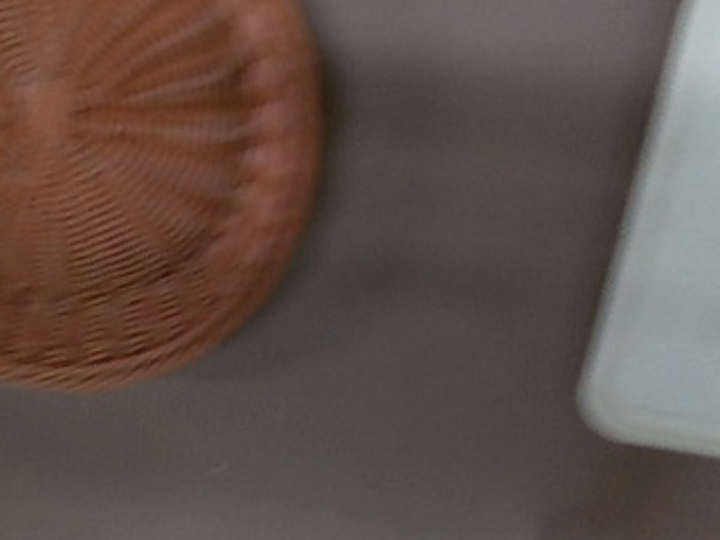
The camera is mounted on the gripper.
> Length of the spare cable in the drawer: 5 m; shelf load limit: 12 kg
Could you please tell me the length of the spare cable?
5 m
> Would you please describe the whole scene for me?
A round, reddish-brown woven basket is partly in view at the upper left. On the right is part of a pale, smooth object with a rounded corner. Both are on a plain grey-brown surface, and the picture is a little blurry.
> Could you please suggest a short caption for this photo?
Woven basket and pale object
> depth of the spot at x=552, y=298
19.0 in
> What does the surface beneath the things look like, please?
Plain and grey-brown
